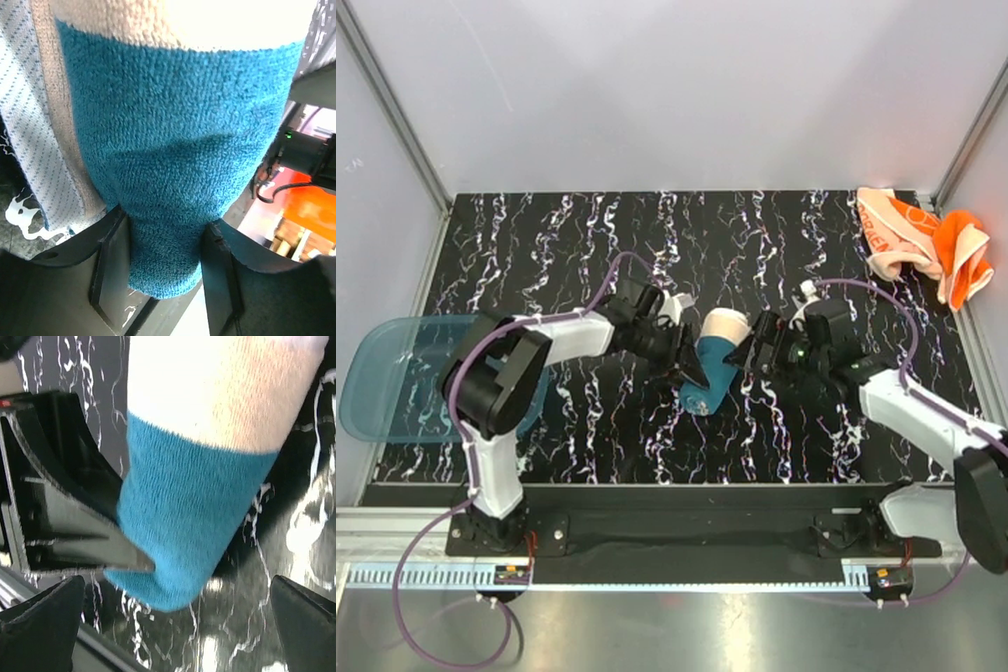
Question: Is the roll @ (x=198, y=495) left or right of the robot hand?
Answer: right

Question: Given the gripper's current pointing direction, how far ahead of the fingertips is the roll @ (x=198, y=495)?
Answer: 1.7 inches

